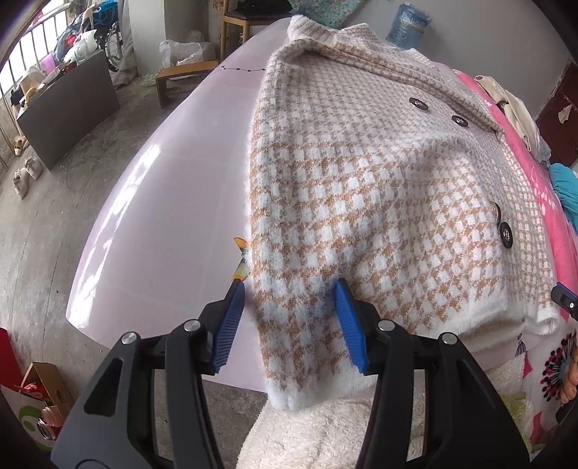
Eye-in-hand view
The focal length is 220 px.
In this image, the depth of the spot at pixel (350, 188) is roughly 0.128 m.
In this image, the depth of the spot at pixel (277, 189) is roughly 0.123 m.
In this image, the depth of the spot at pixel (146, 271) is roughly 0.105 m.
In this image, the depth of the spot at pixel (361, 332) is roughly 0.073 m.
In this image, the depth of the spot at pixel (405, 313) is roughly 0.110 m.
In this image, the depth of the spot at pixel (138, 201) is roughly 0.122 m.
